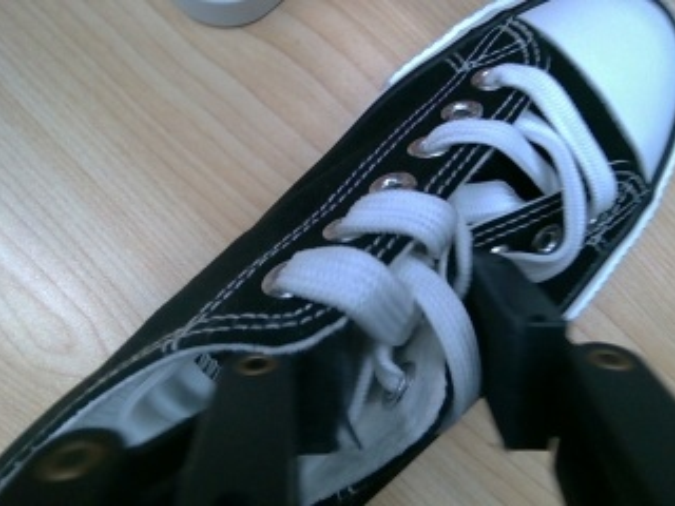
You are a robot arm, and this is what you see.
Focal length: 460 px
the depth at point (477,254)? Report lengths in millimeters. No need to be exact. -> ~93 mm
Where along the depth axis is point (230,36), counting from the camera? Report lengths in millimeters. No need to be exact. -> ~159 mm
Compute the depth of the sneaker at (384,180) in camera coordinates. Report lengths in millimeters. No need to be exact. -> ~93 mm
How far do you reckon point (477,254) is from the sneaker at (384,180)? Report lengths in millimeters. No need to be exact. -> ~24 mm
